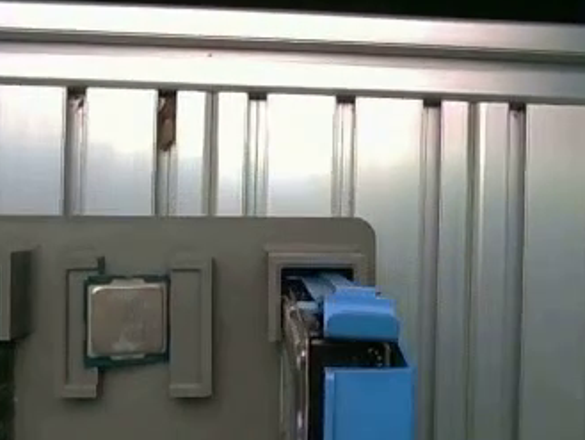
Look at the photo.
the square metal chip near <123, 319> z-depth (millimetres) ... 295
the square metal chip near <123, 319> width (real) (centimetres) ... 3.2
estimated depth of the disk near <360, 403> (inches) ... 6.2
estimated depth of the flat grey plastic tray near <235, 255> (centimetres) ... 30.7
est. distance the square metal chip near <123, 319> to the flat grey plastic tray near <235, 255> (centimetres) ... 5.4
